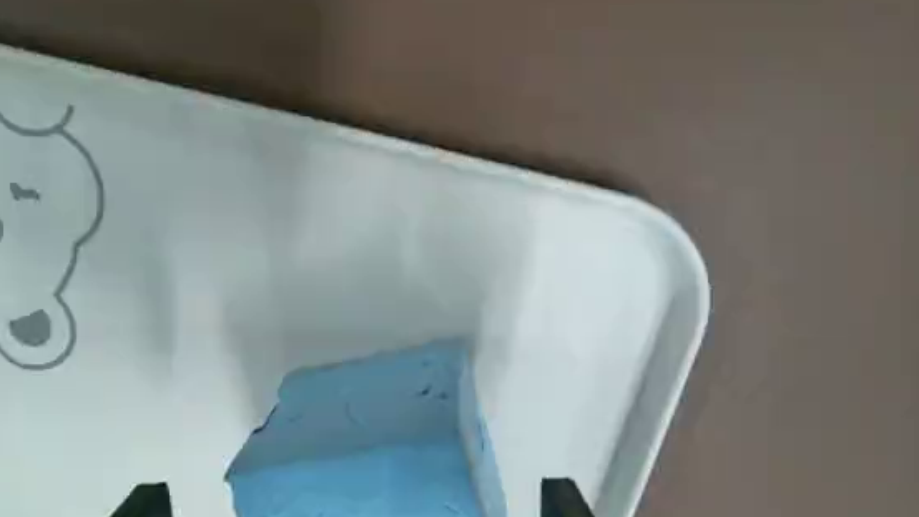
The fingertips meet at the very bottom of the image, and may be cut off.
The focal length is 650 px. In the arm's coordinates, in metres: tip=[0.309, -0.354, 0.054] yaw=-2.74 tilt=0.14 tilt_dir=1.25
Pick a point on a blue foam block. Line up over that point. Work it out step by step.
Blue foam block: at (371, 511)
Spot straight below the gripper: (362, 497)
Offset right in the image ≈ 0.004 m
Offset up in the image ≈ 0.004 m
Image right, in the arm's axes = (cos(yaw), sin(yaw)) = (cos(-2.74), sin(-2.74)) = (-0.920, -0.391)
Image up, in the arm's axes = (-sin(yaw), cos(yaw)) = (0.391, -0.920)
Move = offset right × image right + offset up × image up = 0.004 × (-0.920, -0.391) + 0.004 × (0.391, -0.920) = (-0.002, -0.005) m
Target = tip + move = (0.309, -0.354) + (-0.002, -0.005) = (0.307, -0.359) m
Length of the move = √((-0.002)² + (-0.005)²) = 0.005 m
Lined up before the move (within 0.02 m)? 0.005 < 0.02, so yes
